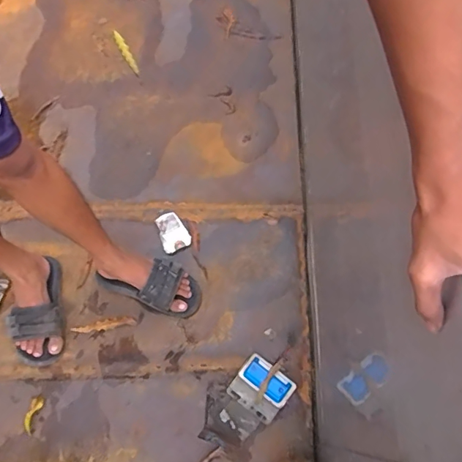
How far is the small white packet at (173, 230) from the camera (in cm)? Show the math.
Edge pixels: (163, 213), (181, 250)
Actual size ≈ 10.4 cm
Apparent size = sqrt((181 - 163)^2 + (250 - 213)^2) = 41 px
Focal length ≈ 450 px
Depth = focal length * actual size / apparent size = 450 * 10.4 / 41 = 114.1 cm
